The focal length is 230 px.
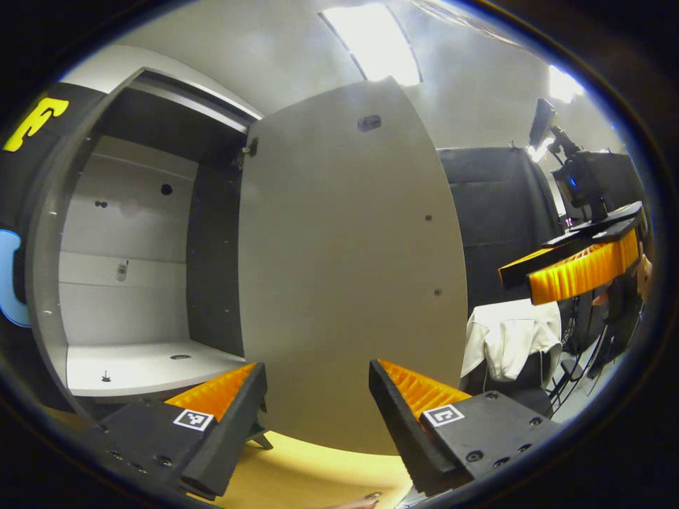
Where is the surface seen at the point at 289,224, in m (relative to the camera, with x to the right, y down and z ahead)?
(-0.076, -0.053, 0.339)

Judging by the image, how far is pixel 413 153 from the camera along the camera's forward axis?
10.47 inches

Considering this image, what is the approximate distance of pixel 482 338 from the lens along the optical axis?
0.919 m

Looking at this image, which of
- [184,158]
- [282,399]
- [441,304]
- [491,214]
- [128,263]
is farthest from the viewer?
[491,214]

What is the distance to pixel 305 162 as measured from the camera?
1.116ft

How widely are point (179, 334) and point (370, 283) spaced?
529 mm

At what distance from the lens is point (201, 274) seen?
460 millimetres

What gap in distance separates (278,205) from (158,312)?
0.433m

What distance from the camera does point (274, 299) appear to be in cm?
33.5

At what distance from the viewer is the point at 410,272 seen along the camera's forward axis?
25.6 cm

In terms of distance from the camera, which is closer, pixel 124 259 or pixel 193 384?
pixel 193 384

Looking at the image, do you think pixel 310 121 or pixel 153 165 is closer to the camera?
pixel 310 121

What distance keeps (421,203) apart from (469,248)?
108.1cm

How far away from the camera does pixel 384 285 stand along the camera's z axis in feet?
0.878

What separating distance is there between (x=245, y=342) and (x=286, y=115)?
0.517 meters

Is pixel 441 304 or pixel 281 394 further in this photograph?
pixel 281 394

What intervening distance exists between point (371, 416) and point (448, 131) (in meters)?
1.439

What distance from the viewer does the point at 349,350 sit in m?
0.276

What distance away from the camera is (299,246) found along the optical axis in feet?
1.069

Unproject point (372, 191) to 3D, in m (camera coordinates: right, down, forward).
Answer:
(0.045, -0.093, 0.287)

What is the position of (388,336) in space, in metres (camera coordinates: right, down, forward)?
(0.062, 0.113, 0.257)

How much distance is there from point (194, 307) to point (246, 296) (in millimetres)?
232

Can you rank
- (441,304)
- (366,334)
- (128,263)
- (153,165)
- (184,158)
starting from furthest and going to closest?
1. (184,158)
2. (153,165)
3. (128,263)
4. (366,334)
5. (441,304)
